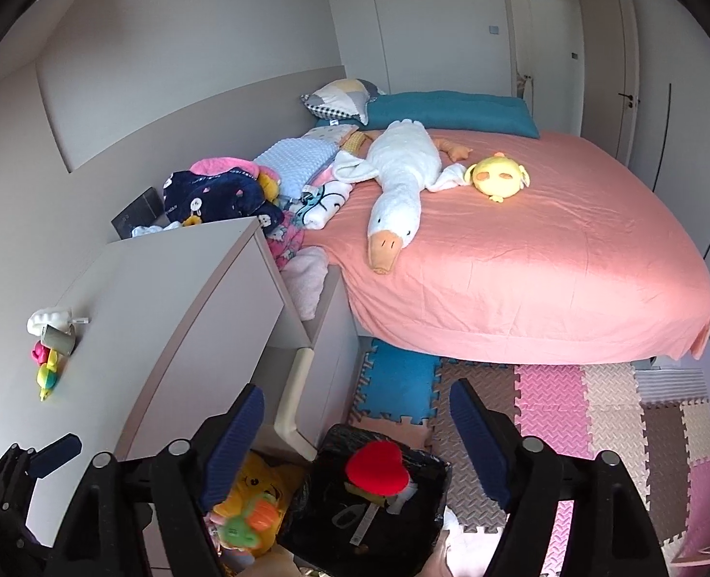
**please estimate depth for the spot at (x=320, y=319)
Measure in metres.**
Approximately 0.697 metres.

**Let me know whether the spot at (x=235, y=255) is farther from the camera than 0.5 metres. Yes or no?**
no

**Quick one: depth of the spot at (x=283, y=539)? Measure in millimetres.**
The spot at (x=283, y=539) sits about 487 millimetres away.

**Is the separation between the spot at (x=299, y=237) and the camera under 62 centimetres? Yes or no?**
no

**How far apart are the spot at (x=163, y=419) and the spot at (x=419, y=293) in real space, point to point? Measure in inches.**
Around 27.0 inches, point to point.

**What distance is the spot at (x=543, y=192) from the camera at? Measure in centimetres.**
It's roughly 90.1 centimetres from the lens.

